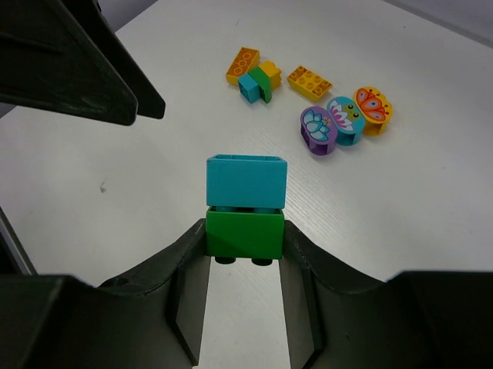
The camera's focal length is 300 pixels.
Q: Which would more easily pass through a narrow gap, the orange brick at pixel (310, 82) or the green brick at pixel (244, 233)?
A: the green brick
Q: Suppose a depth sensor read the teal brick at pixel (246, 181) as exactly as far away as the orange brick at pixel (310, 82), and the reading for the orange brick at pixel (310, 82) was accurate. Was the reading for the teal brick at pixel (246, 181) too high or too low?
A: too high
